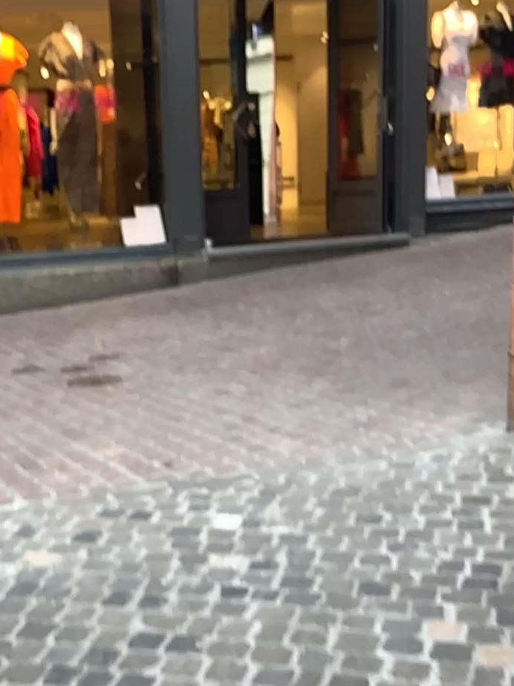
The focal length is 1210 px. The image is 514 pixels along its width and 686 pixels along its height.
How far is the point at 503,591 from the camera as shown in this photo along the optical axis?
124 inches

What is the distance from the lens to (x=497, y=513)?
3692mm

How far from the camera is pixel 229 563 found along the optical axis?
3.40 metres

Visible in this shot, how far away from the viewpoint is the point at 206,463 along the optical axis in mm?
4296

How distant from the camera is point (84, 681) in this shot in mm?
2779

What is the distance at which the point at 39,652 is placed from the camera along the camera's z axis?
2919mm
